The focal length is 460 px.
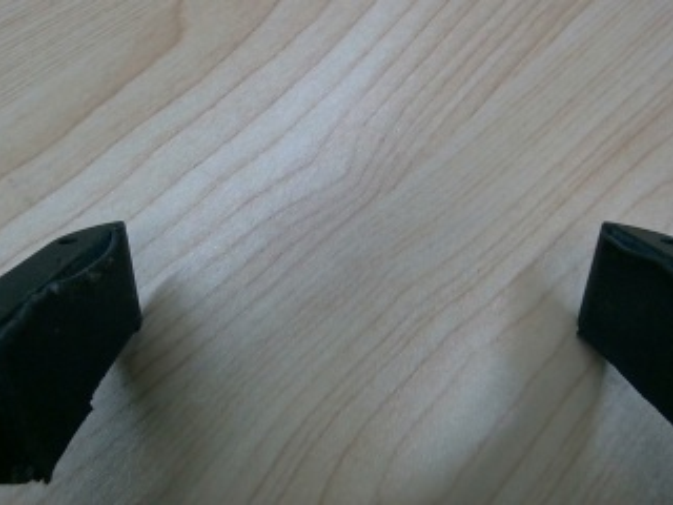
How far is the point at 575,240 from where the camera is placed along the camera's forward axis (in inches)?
4.07

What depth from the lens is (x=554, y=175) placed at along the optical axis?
11.0cm

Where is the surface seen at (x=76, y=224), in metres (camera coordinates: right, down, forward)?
(-0.059, -0.006, 0.101)

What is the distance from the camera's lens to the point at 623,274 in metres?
0.076

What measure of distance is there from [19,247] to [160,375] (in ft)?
0.146

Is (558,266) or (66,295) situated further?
(558,266)

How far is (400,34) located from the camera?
0.125 meters

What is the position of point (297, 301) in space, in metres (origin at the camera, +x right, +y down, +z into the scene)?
(-0.008, 0.010, 0.096)

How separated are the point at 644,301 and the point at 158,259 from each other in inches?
3.58

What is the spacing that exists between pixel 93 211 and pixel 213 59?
51 mm

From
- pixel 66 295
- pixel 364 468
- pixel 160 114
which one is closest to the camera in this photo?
pixel 66 295

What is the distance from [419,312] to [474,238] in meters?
0.022

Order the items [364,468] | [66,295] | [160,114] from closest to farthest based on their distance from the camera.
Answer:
[66,295]
[364,468]
[160,114]

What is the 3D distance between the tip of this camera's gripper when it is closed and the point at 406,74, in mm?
55

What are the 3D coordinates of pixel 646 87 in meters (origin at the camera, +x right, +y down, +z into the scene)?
(0.082, -0.043, 0.121)

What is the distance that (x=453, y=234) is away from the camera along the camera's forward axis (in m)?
0.103

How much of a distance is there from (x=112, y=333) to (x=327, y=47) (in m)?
0.091

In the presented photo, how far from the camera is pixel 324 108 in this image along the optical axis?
11.5cm

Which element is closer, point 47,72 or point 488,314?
point 488,314

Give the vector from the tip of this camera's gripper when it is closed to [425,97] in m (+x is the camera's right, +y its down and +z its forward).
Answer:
(0.015, -0.046, 0.004)

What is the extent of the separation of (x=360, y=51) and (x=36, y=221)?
0.091 meters

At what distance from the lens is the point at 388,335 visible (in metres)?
0.094

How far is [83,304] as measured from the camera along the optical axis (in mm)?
65

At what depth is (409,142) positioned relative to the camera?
0.112m

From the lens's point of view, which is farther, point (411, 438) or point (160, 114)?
point (160, 114)

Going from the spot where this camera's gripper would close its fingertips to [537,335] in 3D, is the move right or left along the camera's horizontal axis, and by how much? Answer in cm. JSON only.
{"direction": "right", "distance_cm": 3.4}

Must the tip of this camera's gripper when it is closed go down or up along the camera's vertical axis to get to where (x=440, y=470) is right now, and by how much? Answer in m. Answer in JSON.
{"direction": "down", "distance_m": 0.034}
